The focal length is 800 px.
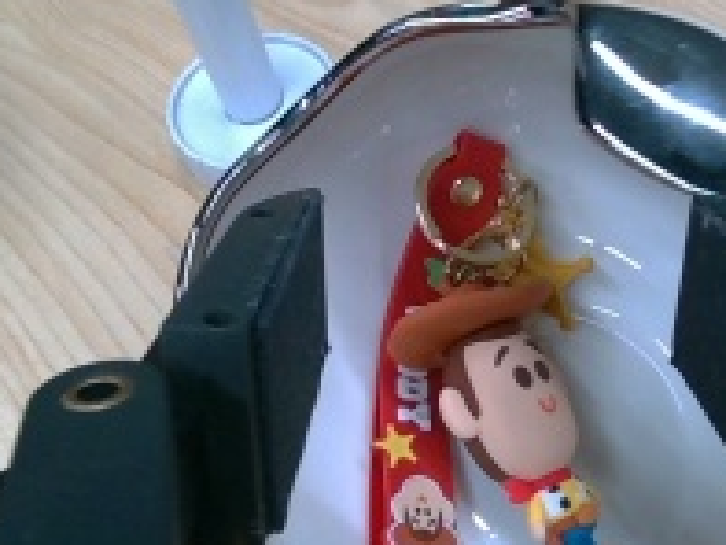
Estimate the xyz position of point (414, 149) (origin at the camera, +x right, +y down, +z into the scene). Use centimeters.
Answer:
(1.2, -2.9, 18.3)

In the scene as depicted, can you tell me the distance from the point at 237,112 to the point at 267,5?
0.072 metres

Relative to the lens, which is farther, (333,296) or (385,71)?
(333,296)

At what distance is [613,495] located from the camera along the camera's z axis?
178mm

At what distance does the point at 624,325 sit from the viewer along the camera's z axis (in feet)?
0.609

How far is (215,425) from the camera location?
0.261 feet

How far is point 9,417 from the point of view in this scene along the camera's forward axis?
0.800 feet

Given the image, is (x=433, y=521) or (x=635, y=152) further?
(x=433, y=521)

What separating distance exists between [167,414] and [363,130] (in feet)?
0.361

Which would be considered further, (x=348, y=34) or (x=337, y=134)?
(x=348, y=34)

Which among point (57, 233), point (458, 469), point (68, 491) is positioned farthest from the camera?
point (57, 233)

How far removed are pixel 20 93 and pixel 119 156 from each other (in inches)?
2.24

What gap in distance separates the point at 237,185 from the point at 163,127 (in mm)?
142

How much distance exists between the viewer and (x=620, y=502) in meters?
0.176

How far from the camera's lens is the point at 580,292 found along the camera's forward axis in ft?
0.621

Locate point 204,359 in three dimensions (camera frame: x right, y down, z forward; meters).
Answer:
(-0.015, 0.008, 0.078)

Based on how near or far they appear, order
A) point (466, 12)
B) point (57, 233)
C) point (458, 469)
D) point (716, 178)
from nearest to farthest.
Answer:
point (716, 178)
point (466, 12)
point (458, 469)
point (57, 233)

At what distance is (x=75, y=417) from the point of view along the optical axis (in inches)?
2.76

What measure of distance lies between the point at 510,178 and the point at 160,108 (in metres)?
0.153

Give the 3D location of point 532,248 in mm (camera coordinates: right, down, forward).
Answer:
(40, -6, 187)

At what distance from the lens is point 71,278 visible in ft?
0.865

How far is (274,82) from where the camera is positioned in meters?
0.256

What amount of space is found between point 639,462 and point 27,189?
0.720 ft
